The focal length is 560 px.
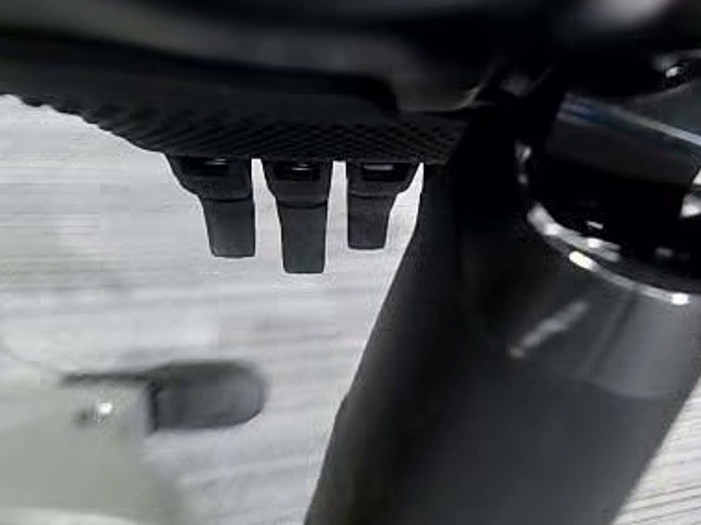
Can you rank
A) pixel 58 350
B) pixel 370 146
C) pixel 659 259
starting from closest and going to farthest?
1. pixel 659 259
2. pixel 370 146
3. pixel 58 350

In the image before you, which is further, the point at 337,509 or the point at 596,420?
the point at 337,509

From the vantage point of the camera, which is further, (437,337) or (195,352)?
(195,352)

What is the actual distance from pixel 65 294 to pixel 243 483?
250 millimetres

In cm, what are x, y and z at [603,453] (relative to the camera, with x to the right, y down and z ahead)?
(2.9, 2.2, 6.3)

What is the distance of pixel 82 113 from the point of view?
2.90 inches

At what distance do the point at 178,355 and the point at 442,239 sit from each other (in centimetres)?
52.5

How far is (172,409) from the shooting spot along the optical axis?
0.55 m

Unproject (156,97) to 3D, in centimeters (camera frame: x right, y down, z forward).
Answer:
(-2.3, -1.9, 6.7)

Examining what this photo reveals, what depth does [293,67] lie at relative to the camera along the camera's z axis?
0.06 meters

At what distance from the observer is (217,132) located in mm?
81

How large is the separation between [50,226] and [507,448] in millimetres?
558

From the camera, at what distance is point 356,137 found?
7.9 cm

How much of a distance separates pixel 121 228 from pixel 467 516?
532 millimetres

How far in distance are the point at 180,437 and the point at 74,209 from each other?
0.24 metres

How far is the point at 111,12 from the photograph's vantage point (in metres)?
0.05

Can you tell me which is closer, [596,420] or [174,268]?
[596,420]

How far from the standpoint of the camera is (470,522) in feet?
0.24

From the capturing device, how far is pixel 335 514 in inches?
3.72

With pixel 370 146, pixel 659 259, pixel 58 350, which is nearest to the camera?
pixel 659 259

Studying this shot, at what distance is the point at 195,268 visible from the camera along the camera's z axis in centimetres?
55.8

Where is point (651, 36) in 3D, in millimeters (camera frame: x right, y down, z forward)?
(28, -21, 52)
